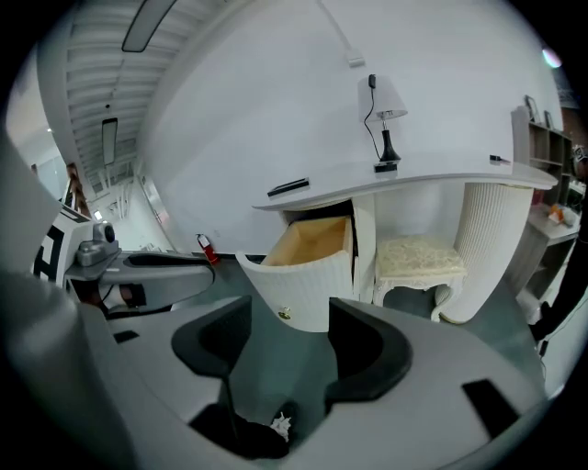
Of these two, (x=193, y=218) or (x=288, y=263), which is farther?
(x=193, y=218)

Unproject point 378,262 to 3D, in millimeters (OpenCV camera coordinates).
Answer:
(354, 127, 516)

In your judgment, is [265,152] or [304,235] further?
[265,152]

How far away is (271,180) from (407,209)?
92.7 centimetres

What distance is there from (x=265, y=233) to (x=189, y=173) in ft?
3.62

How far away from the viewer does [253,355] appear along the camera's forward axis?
2.240 feet

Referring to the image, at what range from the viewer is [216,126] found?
887mm

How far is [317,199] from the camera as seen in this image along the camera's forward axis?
0.31 m

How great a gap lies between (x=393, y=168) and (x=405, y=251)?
0.35 m

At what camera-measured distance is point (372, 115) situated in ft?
1.33

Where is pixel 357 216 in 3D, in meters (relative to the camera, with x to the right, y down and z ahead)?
(0.206, -0.048, 0.414)

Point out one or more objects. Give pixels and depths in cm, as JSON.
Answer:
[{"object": "cream cushion", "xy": [417, 256], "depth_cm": 42.8}, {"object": "small brass knob", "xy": [286, 313], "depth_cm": 25.5}]

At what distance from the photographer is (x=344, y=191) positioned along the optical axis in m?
0.29

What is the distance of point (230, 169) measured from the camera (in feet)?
3.45

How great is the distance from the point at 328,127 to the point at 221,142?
839 mm

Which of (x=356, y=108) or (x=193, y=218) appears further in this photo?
(x=193, y=218)

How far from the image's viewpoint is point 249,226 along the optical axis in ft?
4.27

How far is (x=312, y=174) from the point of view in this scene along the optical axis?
681 millimetres
